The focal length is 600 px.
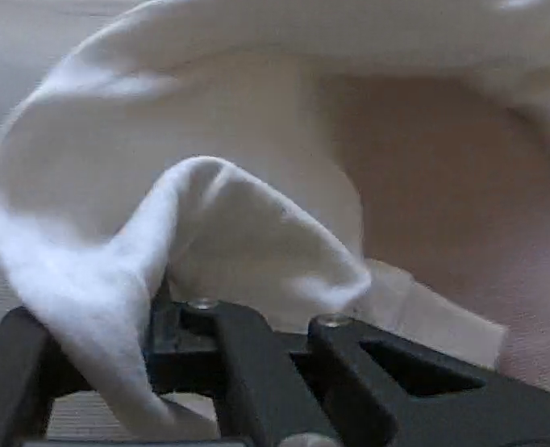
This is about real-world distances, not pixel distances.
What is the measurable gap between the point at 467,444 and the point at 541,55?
21.8cm

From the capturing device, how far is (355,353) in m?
0.090

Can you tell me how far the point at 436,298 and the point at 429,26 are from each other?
98 mm

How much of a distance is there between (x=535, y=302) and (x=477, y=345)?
3.3 cm

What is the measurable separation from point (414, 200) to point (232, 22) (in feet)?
0.310

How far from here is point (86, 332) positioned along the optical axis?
0.093m

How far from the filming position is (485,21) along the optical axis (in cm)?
21.9

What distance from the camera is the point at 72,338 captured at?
9.2 cm

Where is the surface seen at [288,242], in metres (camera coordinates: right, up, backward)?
(0.003, -0.005, -0.146)

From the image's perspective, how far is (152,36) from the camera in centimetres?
16.3

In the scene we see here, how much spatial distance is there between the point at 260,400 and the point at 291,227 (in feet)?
0.241

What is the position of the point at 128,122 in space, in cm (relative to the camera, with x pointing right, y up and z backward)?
(-3.9, 2.7, -15.7)

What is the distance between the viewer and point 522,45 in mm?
234

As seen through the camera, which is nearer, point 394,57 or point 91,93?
point 91,93

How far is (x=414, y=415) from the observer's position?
73 mm

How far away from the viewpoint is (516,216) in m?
0.228

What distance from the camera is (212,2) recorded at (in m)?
0.168

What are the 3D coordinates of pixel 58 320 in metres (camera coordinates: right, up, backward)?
(-0.034, -0.016, -0.092)
